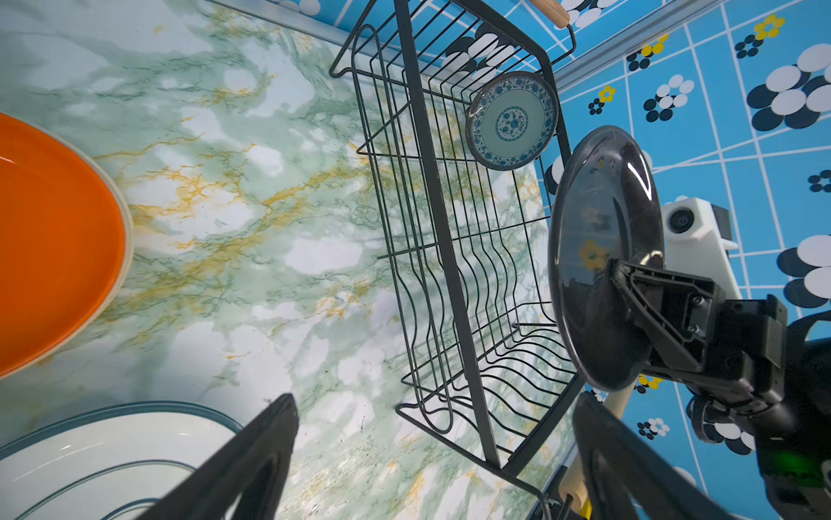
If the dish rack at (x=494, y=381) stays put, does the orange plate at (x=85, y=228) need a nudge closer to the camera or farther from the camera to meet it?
farther
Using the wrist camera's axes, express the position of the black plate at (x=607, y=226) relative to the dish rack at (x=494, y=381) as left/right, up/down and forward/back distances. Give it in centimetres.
1.5 right, then 22.9 up, then 28.4 back
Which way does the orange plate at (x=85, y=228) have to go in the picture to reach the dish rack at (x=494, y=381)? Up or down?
down
